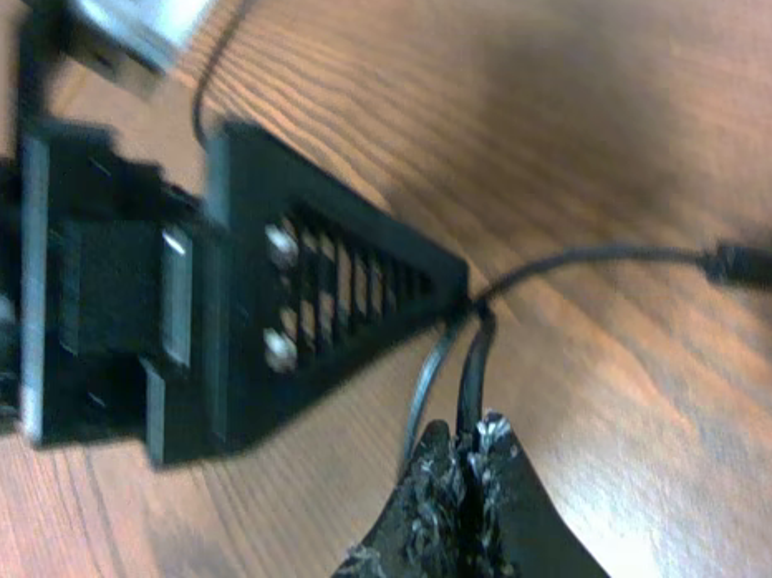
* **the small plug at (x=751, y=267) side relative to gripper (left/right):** Right.
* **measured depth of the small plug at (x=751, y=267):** 19.2 cm.
